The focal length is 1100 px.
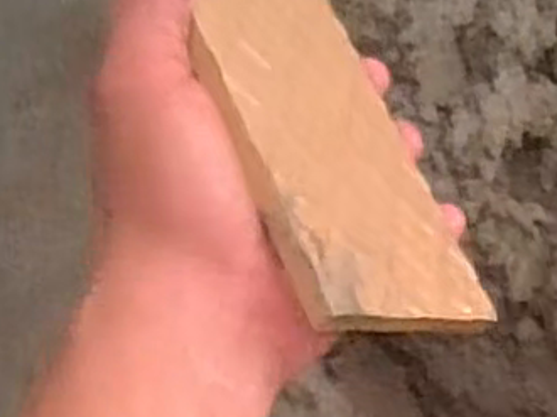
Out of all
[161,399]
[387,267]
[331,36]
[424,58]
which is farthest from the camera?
[424,58]

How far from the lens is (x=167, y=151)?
30.2 centimetres

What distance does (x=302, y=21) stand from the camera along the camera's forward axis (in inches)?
15.26

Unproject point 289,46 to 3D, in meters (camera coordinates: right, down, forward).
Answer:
(0.004, -0.054, 0.369)

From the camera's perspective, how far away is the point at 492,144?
2.012 feet

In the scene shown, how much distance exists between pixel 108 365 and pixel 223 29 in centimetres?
11.2

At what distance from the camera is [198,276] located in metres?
0.294

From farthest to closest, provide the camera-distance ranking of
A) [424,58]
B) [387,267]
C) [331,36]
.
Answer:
1. [424,58]
2. [331,36]
3. [387,267]

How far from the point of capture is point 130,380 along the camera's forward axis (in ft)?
0.919

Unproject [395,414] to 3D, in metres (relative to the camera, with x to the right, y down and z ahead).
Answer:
(0.068, 0.120, 0.639)

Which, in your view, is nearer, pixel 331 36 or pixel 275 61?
pixel 275 61

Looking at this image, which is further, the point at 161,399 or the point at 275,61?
the point at 275,61

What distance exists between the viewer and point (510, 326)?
57.6cm

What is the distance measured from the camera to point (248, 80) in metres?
0.332

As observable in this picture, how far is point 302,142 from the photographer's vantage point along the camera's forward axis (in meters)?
0.334

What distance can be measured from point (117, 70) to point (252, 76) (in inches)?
1.86

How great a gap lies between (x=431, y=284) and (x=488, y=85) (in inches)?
11.85

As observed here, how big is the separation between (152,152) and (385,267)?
0.077 meters

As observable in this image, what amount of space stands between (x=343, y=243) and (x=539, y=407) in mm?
310

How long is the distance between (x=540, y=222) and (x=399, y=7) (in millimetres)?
147

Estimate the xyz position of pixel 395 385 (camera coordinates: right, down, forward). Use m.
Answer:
(0.069, 0.104, 0.642)

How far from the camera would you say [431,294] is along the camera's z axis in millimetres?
340

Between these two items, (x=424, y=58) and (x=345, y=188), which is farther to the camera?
(x=424, y=58)
